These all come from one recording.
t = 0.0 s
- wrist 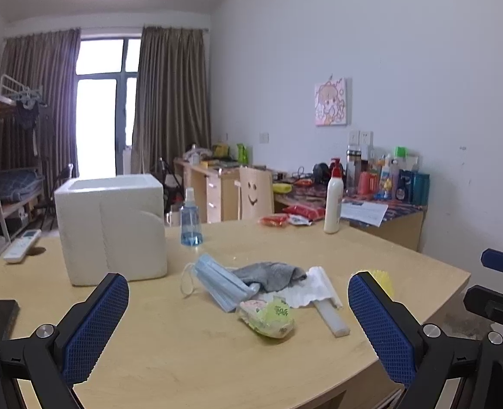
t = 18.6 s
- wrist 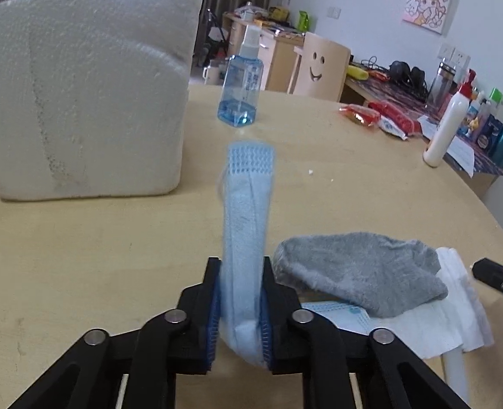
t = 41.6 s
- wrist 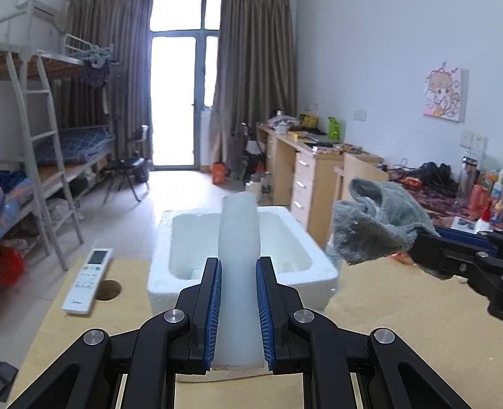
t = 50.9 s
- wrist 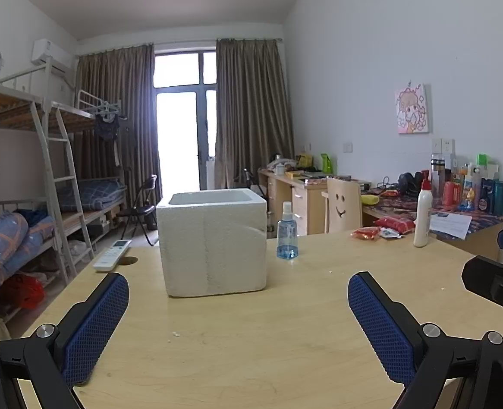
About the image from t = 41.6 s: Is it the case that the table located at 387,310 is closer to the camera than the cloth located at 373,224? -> No.
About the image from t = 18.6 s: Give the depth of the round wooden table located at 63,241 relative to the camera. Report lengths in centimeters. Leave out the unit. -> 15.5
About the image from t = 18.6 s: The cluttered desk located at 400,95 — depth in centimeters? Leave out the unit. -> 84.3
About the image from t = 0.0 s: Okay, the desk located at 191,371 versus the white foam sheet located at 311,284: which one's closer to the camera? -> desk
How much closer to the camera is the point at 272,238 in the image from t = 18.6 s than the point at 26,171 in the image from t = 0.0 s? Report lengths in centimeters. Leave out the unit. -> 237.7
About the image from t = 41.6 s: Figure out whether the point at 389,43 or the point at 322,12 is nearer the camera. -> point at 389,43
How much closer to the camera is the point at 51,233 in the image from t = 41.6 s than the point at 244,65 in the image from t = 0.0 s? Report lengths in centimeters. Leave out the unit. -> 127.1
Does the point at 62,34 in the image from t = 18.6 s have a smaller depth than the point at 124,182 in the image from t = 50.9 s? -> Yes.
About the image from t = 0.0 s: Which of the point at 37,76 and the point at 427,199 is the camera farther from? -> point at 37,76
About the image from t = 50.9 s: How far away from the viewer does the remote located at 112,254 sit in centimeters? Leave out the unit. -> 56.3
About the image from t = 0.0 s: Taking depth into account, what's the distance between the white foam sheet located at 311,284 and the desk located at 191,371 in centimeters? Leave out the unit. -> 24.4
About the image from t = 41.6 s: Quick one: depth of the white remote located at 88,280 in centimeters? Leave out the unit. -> 38.6
